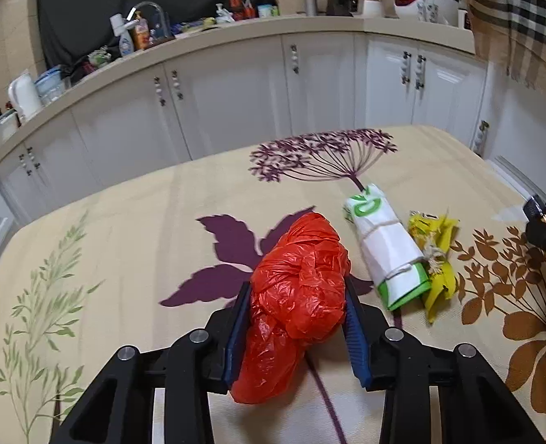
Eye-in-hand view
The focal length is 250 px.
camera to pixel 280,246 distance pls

12.5cm

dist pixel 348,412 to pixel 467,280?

11.5cm

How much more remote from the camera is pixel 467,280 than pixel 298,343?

3.1cm

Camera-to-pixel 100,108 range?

74.9cm

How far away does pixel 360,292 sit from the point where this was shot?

14.3cm

